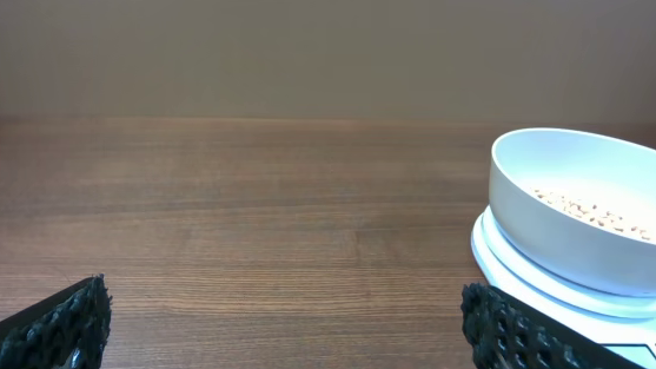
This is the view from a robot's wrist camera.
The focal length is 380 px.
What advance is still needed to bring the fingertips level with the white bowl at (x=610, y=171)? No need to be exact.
24 cm
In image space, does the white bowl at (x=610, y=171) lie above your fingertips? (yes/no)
Yes
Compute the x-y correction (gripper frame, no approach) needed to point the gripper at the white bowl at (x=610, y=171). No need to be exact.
Right: 29 cm, then down: 8 cm
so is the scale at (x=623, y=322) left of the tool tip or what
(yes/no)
No
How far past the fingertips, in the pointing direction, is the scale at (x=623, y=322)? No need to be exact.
12 cm
